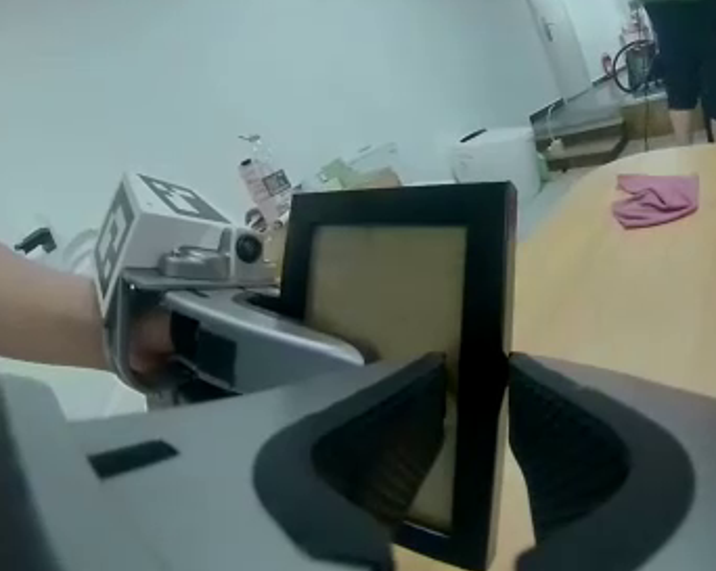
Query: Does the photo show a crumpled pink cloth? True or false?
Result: True
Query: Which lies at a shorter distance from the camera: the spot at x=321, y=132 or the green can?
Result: No green can in view
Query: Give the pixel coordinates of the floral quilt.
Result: No floral quilt in view
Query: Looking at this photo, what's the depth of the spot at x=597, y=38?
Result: Roughly 9.4 feet
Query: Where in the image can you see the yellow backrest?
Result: Yellow backrest not found
